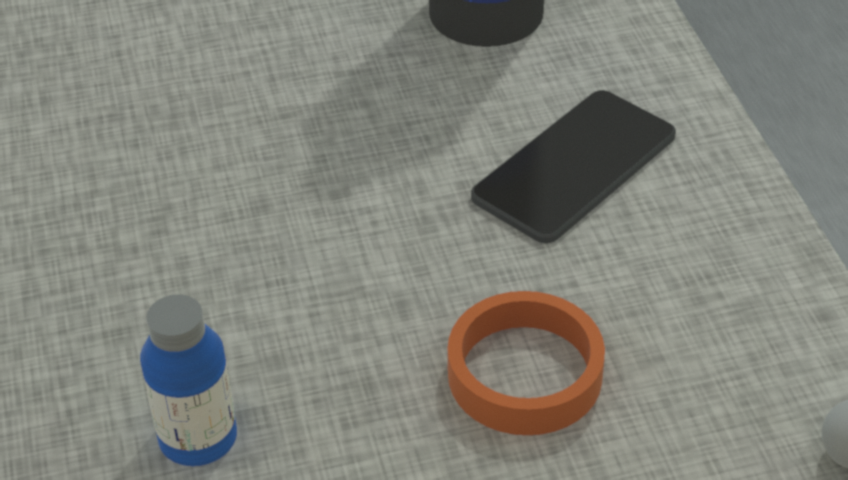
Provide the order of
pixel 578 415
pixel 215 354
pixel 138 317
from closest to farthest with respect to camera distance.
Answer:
1. pixel 215 354
2. pixel 578 415
3. pixel 138 317

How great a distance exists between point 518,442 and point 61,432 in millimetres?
267

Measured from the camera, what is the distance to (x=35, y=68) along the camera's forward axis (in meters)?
1.162

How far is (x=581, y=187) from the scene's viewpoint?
1047mm

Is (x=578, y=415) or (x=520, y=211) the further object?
(x=520, y=211)

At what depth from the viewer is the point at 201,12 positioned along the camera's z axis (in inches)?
47.54

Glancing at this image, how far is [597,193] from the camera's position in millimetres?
1043

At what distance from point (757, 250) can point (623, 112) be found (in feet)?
0.493

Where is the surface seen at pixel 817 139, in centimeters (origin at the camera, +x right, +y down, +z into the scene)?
(54.6, -14.0, 217.9)

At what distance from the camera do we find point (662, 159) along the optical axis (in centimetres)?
107.8

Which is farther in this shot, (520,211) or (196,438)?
(520,211)

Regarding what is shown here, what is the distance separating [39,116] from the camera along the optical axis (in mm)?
1123

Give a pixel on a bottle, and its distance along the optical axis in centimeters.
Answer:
[187, 383], 84.9 centimeters

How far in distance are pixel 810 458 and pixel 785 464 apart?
0.015 m

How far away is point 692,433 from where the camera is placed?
90.9cm

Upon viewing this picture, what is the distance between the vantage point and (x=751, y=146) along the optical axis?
3.562 feet

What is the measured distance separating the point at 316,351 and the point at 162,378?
0.134 meters

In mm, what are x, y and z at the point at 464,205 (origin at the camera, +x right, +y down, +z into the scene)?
(27, -23, 1049)
